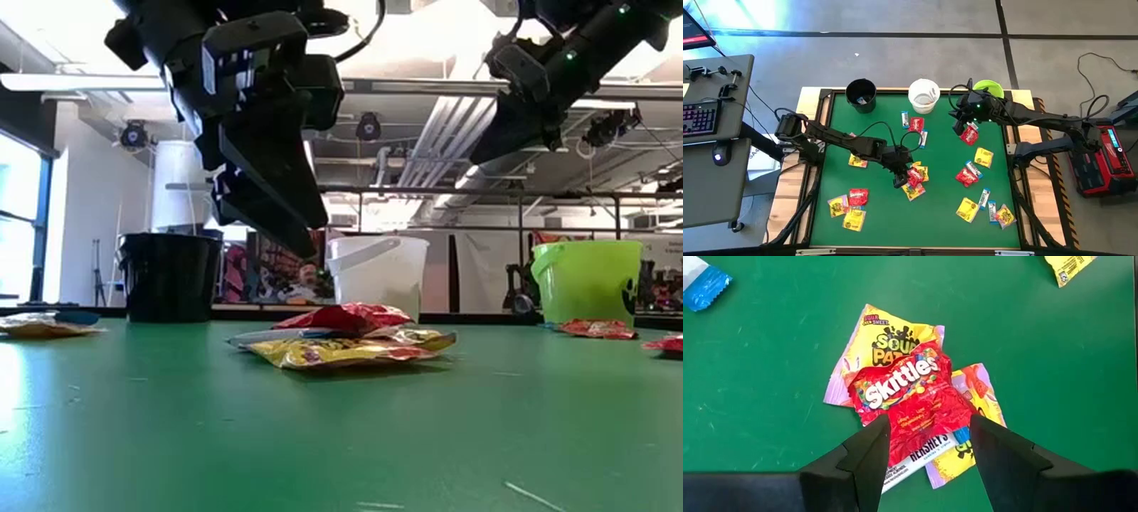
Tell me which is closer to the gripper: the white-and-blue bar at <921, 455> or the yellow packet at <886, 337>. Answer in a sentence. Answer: Comparing the white-and-blue bar at <921, 455> with the yellow packet at <886, 337>, the fingertips are nearer to the white-and-blue bar.
